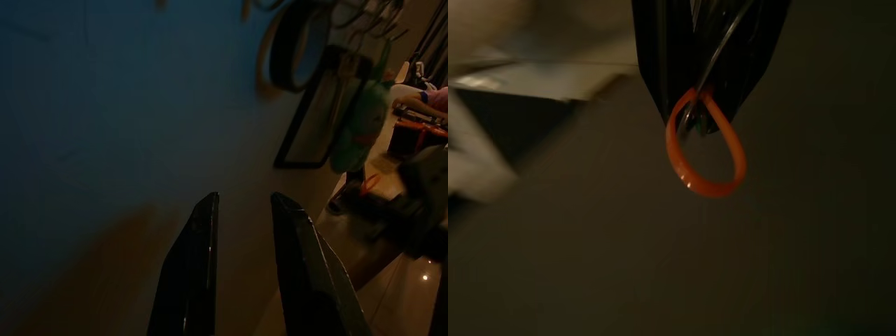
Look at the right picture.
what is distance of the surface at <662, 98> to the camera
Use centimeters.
7.6 centimeters
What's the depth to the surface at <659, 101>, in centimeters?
7.7 centimeters
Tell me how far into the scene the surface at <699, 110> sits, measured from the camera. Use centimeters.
8.0 centimeters
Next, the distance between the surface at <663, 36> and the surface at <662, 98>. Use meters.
0.016 meters
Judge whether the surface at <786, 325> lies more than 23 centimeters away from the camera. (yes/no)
no
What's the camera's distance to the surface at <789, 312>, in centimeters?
11.6 centimeters
